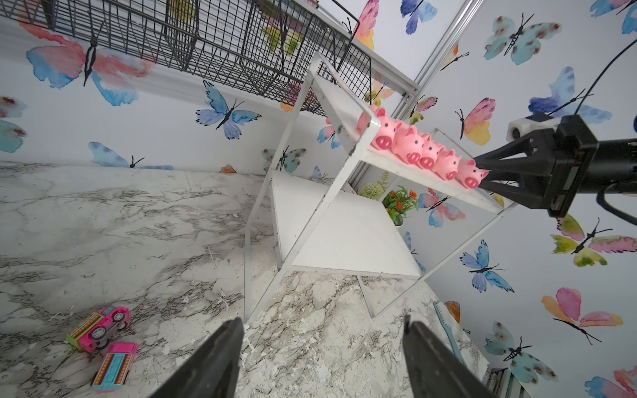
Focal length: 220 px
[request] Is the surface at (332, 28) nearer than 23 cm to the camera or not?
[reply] Nope
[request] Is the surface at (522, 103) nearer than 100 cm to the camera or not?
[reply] Yep
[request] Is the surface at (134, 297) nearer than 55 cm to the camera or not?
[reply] Yep
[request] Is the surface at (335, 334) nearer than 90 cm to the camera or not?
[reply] Yep
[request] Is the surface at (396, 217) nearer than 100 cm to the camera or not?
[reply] Yep
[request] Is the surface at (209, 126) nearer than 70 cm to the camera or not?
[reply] Yep
